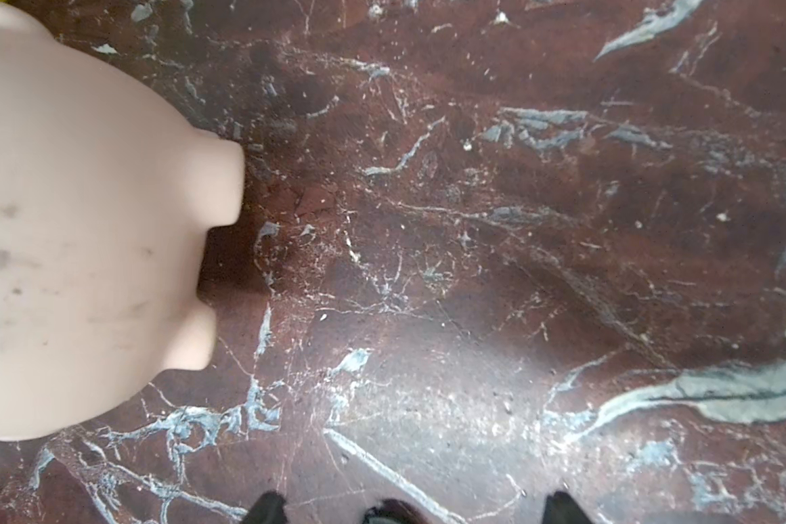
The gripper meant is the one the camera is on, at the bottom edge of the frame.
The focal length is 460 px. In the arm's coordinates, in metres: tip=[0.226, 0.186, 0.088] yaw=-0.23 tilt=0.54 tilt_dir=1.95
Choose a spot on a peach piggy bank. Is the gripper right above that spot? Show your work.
Peach piggy bank: at (9, 195)
Spot straight below the gripper: (484, 396)
Gap right in the image ≈ -0.098 m
Gap up in the image ≈ 0.063 m
Image right, in the arm's axes = (cos(yaw), sin(yaw)) = (cos(-0.23), sin(-0.23)) = (0.974, -0.228)
Image up, in the arm's axes = (-sin(yaw), cos(yaw)) = (0.228, 0.974)
Move = gap right × image right + gap up × image up = -0.098 × (0.974, -0.228) + 0.063 × (0.228, 0.974) = (-0.081, 0.084) m
Target = tip + move = (0.226, 0.186) + (-0.081, 0.084) = (0.145, 0.270) m
Distance to move = √((-0.081)² + 0.084²) = 0.117 m
Lined up (within 0.02 m)? 0.117 ≥ 0.02, so no
